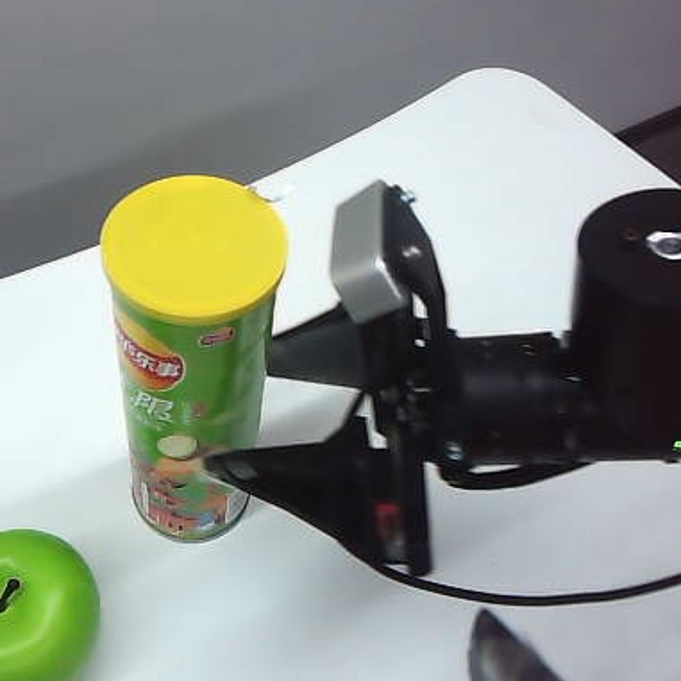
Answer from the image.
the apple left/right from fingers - 9 cm left
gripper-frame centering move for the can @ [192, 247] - 1 cm left / 5 cm down
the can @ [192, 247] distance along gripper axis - 21 cm
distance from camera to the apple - 35 cm
